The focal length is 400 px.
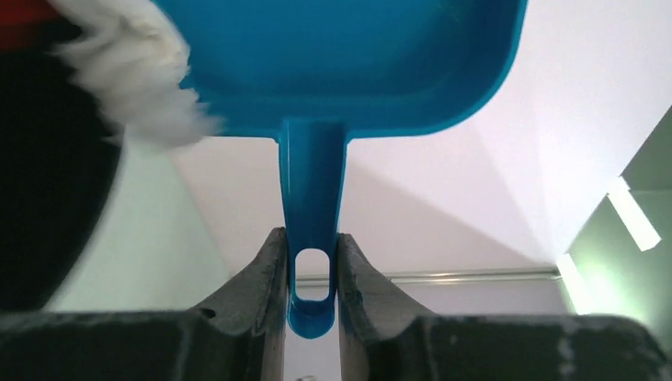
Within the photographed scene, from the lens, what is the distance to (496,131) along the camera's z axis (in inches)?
28.86

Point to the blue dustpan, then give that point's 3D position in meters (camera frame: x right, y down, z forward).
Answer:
[334, 44], at (-0.001, -0.047, 0.128)

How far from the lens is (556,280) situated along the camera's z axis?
1081 mm

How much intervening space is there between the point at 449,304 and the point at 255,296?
3.547 feet

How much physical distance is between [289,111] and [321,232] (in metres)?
0.04

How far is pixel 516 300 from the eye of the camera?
1060 millimetres

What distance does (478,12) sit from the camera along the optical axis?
0.12m

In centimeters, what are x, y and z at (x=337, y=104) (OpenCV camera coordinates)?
(0.0, -2.8, 13.0)

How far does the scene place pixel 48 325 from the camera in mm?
32

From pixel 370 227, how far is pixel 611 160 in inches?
20.06

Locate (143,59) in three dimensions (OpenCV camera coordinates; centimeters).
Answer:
(-5.5, -3.7, 11.0)

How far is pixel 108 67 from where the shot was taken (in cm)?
10.7

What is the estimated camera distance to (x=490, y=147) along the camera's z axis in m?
0.76

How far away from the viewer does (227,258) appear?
1.08 meters

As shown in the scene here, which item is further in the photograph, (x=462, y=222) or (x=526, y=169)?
(x=462, y=222)

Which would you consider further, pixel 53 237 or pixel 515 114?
pixel 515 114

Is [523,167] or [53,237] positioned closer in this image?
[53,237]
